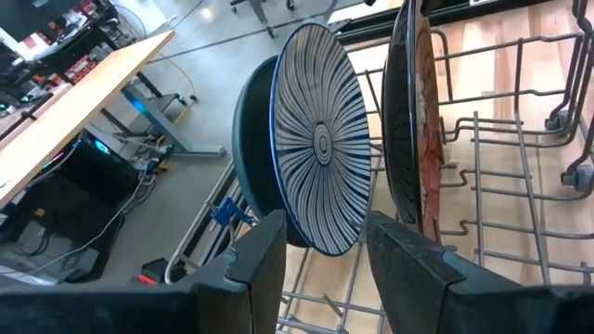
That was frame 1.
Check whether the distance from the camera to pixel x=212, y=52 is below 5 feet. No.
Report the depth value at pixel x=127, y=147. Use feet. 8.9 feet.
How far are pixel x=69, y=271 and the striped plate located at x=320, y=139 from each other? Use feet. 7.2 feet.
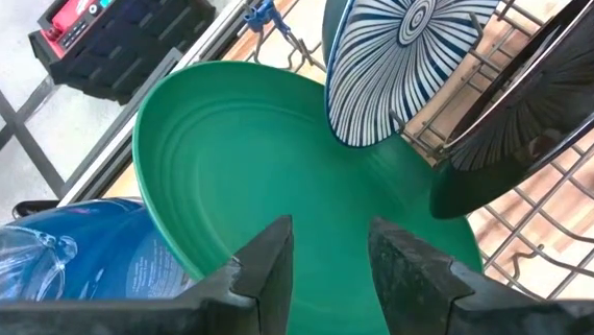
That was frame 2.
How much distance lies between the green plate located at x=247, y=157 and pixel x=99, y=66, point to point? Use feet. 3.8 feet.
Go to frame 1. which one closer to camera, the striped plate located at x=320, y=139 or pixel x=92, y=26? The striped plate located at x=320, y=139.
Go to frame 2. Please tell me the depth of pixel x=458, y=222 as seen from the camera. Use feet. 0.8 feet.
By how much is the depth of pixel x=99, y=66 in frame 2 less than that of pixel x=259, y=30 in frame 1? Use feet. 6.9 feet.
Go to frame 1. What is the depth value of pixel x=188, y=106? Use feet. 9.2 feet.
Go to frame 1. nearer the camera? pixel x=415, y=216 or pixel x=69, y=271 Pixel x=415, y=216.
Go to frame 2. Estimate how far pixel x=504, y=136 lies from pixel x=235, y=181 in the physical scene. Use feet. 0.5 feet.
